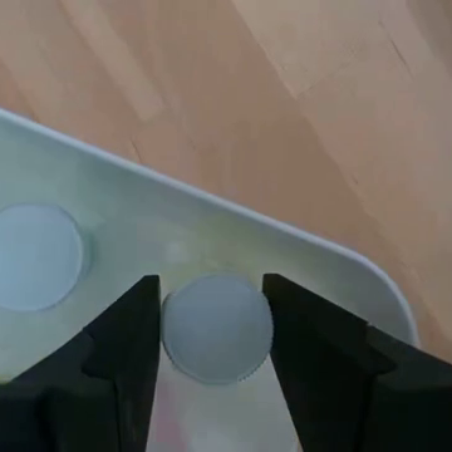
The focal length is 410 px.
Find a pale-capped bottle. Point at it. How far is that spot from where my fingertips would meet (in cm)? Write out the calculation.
Where the fingertips would meet: pixel (214, 295), depth ≈ 10.9 cm
Pale-capped bottle: pixel (214, 329), depth ≈ 9.3 cm
Forward = object depth - fingertip depth = 9.3 - 10.9 = -1.6 cm
Right of the fingertips ≈ -0.2 cm
Down from the fingertips ≈ 0.5 cm
Total distance = √(forward² + right² + down²) = √((-1.6)² + (-0.2)² + 0.5²) = 1.7 cm
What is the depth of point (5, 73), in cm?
15.7
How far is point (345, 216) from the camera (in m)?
0.17
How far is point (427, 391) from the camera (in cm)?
4.9
